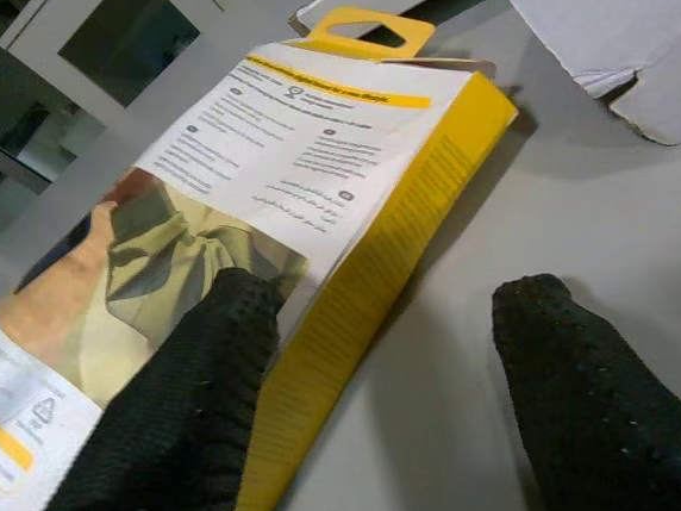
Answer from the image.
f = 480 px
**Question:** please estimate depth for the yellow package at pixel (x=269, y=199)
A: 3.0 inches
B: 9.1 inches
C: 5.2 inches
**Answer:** C

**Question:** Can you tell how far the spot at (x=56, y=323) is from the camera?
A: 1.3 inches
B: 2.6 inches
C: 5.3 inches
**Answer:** C

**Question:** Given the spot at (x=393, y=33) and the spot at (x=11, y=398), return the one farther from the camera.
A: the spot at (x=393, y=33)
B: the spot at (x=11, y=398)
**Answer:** A

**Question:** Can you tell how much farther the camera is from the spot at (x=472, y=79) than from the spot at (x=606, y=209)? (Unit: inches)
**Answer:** 0.9 inches

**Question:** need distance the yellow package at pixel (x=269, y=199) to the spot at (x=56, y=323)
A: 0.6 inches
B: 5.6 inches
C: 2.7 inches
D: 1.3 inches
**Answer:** C

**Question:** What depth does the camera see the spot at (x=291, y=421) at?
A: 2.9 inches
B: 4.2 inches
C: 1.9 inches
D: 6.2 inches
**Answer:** B

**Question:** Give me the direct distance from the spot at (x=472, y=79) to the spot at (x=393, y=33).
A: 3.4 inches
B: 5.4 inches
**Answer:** A

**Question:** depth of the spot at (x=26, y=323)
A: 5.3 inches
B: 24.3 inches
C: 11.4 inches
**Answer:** A

